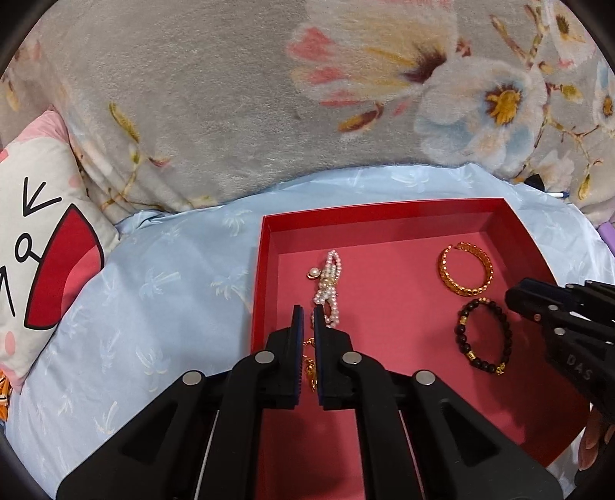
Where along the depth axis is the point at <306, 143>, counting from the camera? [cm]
25.9 cm
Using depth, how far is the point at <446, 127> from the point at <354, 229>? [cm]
18.6 cm
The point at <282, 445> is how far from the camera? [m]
0.116 m
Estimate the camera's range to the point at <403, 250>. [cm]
20.9 cm
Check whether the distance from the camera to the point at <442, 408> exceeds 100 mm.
no
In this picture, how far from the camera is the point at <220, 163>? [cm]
27.3 cm
